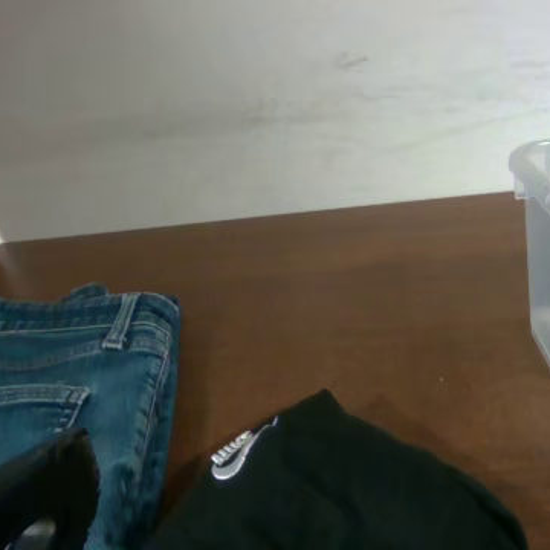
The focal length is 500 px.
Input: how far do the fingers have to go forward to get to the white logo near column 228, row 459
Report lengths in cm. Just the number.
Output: 10.6
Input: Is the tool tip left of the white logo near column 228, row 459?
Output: no
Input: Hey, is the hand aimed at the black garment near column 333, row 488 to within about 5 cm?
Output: no
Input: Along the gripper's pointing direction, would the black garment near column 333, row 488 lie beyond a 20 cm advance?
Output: no
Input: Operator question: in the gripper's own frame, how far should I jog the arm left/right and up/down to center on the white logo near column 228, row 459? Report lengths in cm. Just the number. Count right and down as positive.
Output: -5.4, 11.3
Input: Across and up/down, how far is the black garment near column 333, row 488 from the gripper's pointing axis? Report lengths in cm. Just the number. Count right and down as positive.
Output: -0.3, 11.9
